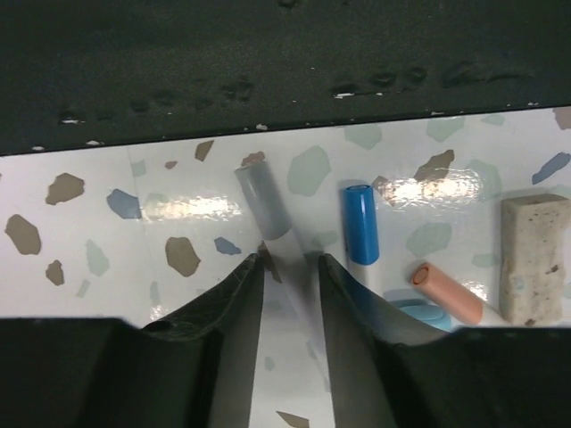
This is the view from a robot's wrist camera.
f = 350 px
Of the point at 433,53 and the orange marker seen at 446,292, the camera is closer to the point at 433,53.
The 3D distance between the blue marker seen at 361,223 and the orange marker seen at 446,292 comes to 48 millimeters.
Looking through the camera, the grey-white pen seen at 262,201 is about 144 millimeters away.
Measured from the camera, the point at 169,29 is 124 millimeters away.
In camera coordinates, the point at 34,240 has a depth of 154 millimeters.
